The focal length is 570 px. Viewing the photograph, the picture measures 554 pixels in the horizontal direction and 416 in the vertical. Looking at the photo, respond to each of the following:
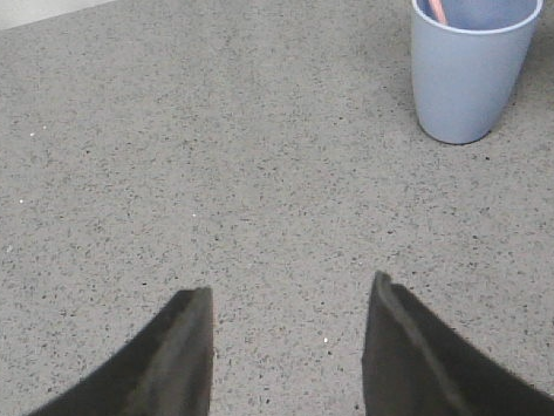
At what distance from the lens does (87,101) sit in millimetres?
506

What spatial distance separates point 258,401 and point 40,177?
25.3cm

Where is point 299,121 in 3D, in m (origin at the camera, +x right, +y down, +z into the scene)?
(0.018, -0.070, 0.459)

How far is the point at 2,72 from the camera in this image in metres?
0.55

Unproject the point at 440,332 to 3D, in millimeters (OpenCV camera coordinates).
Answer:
(27, 20, 94)

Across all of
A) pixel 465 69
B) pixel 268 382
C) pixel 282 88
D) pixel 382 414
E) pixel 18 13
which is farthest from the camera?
pixel 18 13

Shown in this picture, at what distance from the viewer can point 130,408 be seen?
74mm

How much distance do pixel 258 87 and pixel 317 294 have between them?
213 mm

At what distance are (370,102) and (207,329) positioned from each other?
378mm

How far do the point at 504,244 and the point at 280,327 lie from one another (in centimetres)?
15.1

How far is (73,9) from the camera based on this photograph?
0.61 m

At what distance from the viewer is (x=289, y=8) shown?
22.26 inches

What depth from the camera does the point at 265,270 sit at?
0.37m

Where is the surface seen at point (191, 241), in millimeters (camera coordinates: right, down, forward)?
(-58, 23, 394)

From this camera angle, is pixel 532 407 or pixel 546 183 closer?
pixel 532 407

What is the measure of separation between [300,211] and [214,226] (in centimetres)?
6.0

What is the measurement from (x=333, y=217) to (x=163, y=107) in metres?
0.19

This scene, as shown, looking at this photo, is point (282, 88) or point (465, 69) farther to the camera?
point (282, 88)

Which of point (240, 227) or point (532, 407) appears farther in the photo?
point (240, 227)

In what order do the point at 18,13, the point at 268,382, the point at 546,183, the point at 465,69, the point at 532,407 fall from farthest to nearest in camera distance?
the point at 18,13, the point at 546,183, the point at 465,69, the point at 268,382, the point at 532,407

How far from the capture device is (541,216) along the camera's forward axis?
1.231 feet

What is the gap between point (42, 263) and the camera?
1.303ft

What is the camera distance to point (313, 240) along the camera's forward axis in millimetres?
383
